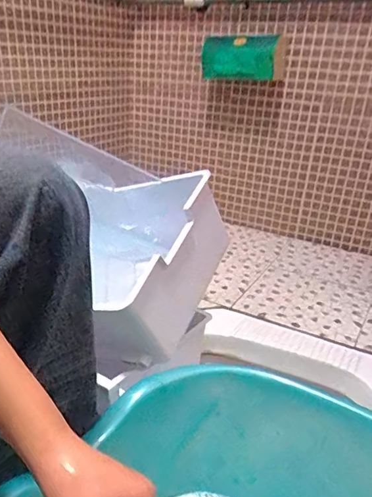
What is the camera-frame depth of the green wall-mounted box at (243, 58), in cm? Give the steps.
Edges: (201, 58), (285, 58)
Physical span parallel to the image plane ≈ 25.3 cm
Apparent span = 285 − 201 = 84 px
Focal length ≈ 450 px
Distance = focal length × physical span ÷ apparent span = 450 × 25.3 ÷ 84 = 135.5 cm
